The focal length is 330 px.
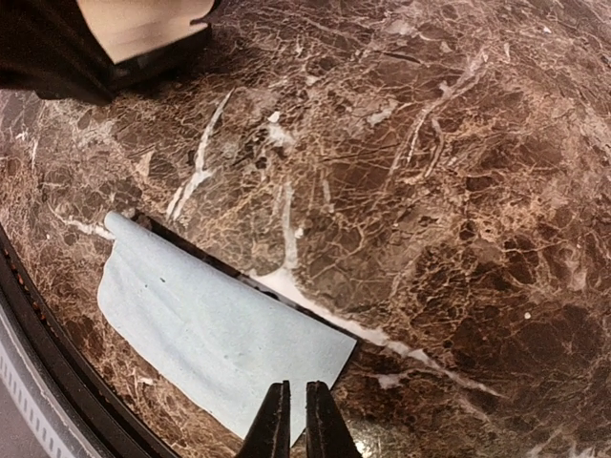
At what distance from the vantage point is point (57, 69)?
0.099m

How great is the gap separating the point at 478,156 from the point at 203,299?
0.422ft

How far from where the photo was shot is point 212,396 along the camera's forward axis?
13.4 centimetres

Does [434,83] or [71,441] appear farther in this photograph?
[71,441]

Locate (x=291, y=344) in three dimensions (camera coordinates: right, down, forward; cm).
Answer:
(-0.2, 4.5, 12.4)

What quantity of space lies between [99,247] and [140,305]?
0.049 meters

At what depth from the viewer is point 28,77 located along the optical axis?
0.095 meters

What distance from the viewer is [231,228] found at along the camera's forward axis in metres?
0.144

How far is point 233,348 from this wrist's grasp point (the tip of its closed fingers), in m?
0.047

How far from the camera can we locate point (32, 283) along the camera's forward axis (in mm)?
193

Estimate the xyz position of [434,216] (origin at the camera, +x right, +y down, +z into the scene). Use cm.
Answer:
(5.3, -0.5, 11.8)

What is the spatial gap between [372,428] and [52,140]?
0.946 ft

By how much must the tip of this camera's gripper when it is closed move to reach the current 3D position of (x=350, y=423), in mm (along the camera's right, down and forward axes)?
(22, 27, 23)

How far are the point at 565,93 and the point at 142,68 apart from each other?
0.642 ft

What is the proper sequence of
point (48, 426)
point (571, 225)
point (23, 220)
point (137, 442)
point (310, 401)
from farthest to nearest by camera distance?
point (23, 220) > point (48, 426) > point (137, 442) > point (571, 225) > point (310, 401)

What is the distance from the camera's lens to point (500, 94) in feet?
0.376

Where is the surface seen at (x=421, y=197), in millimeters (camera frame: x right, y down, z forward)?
(49, -13, 121)

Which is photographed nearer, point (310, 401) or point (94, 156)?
point (310, 401)

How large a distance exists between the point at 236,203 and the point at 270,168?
0.072ft

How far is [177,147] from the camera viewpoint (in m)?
0.160

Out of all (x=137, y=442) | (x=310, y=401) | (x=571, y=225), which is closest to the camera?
(x=310, y=401)

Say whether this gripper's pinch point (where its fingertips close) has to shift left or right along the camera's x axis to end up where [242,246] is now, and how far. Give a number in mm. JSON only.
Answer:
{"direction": "left", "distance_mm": 24}

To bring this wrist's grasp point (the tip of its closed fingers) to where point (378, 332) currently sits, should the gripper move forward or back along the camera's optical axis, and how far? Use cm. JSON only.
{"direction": "forward", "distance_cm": 2.6}

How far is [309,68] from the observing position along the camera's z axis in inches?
5.63

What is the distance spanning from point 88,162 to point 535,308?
0.841 feet

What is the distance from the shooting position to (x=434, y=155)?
0.121 m

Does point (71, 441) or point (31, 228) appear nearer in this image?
point (71, 441)
